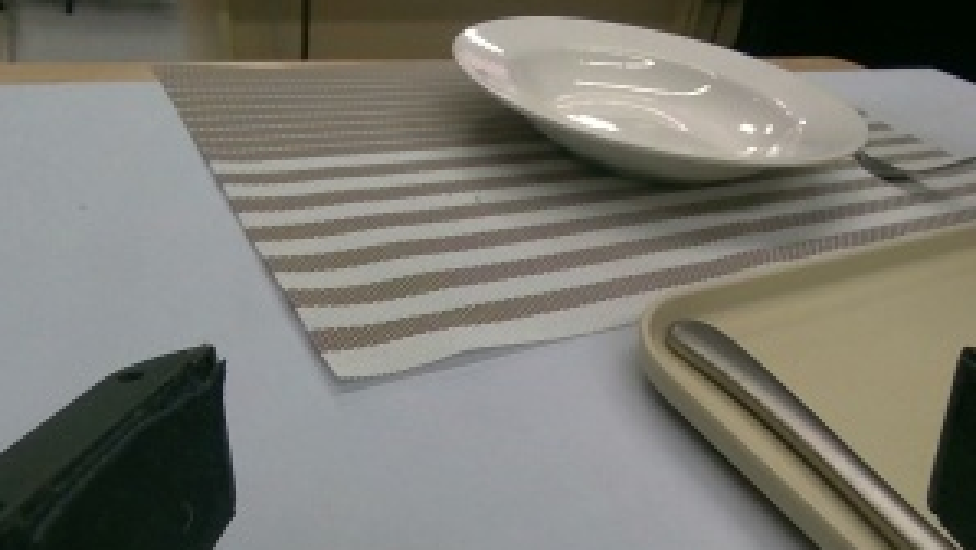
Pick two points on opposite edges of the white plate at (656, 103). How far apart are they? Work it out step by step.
Real size ≈ 18.9 cm
Edges: (462, 66), (860, 146)
Size in the image = √((860 - 462)² + (146 - 66)²) = 406 px
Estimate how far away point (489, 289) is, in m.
0.249
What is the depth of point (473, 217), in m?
0.290
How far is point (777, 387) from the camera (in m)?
0.212
